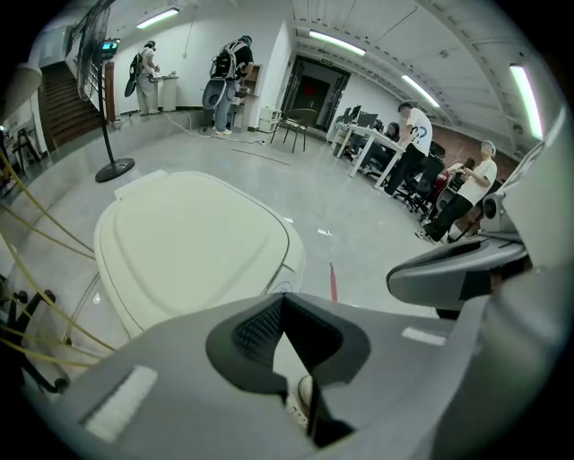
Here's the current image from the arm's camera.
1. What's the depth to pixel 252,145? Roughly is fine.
1.7 m.
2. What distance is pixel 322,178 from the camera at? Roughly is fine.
1.5 m.
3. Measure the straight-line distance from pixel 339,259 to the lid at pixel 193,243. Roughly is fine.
0.7 m.
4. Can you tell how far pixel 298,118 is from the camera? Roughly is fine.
1.7 m.
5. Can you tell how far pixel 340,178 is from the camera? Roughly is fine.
1.7 m.
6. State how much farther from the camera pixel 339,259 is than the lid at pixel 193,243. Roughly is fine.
0.6 m.
